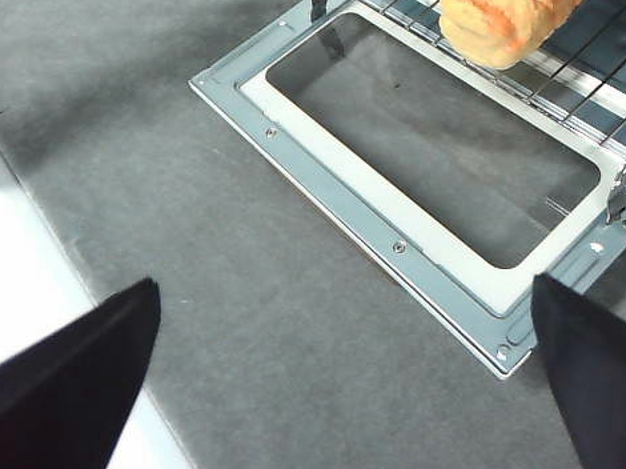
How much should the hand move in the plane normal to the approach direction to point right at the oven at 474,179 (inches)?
right: 3 in, down: 4 in

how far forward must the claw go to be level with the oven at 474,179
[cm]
about 26 cm

